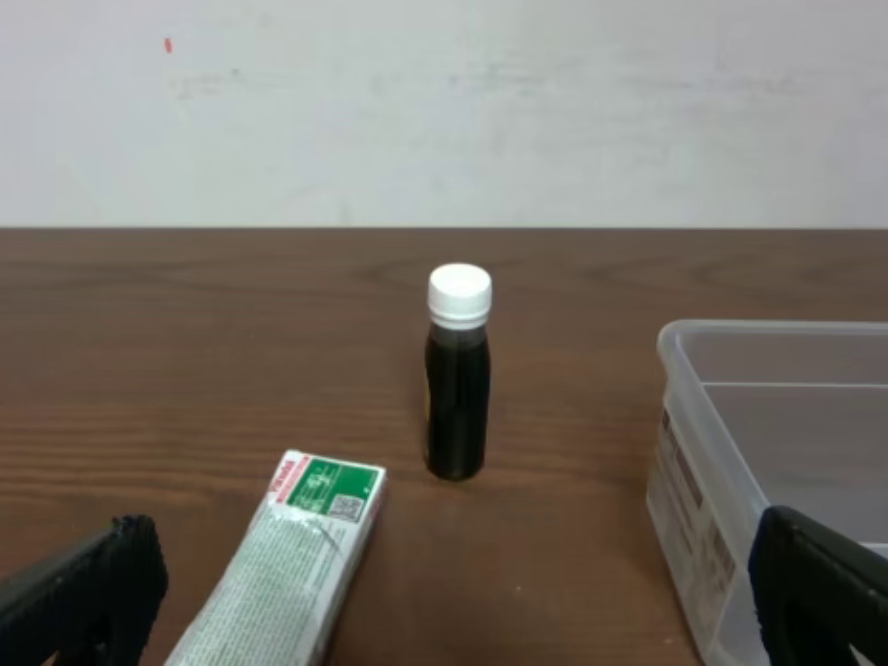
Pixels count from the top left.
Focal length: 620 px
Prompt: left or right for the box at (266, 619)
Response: left

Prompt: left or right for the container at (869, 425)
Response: right

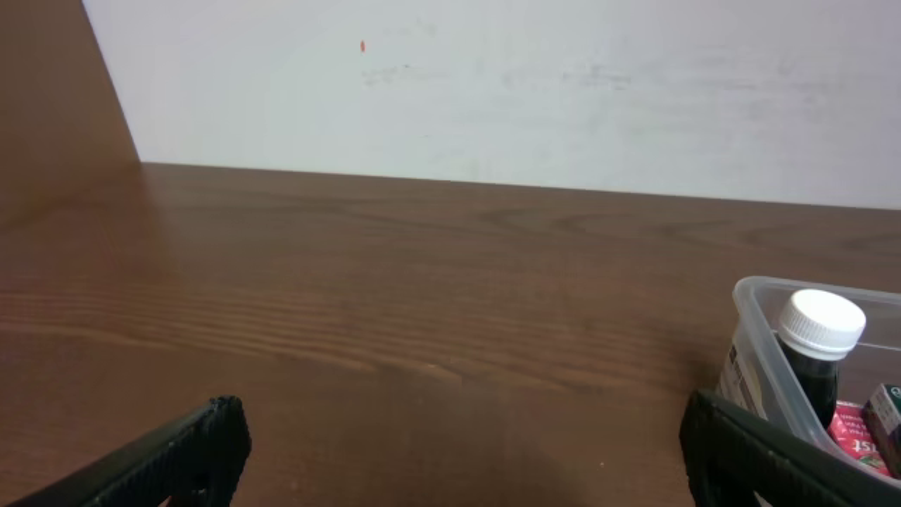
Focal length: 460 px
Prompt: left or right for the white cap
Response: right

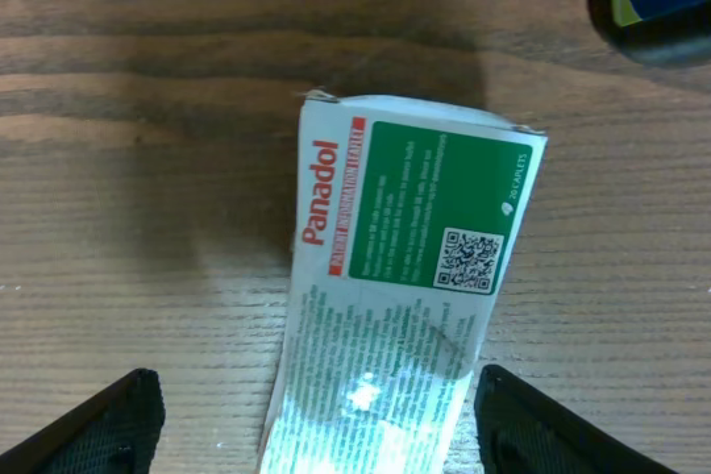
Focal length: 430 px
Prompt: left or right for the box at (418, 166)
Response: right

